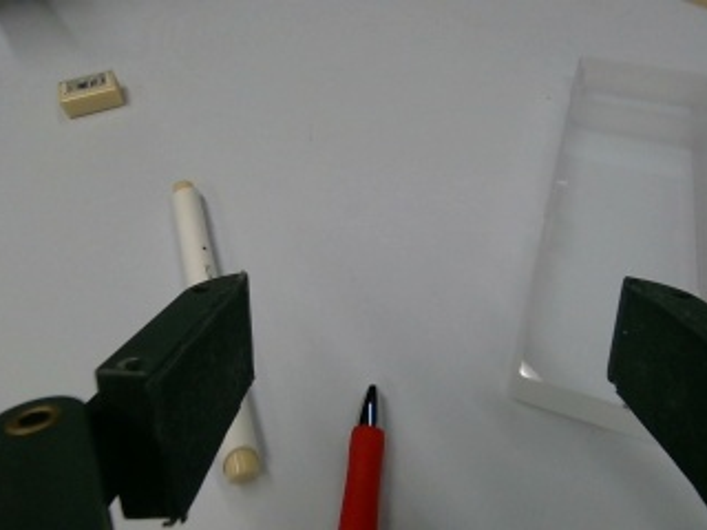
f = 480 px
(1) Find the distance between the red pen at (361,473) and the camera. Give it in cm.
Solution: 15.1 centimetres.
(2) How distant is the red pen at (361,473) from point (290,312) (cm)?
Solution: 7.3 centimetres.
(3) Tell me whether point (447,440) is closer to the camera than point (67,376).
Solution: Yes.
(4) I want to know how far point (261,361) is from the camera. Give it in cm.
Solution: 18.8 centimetres.
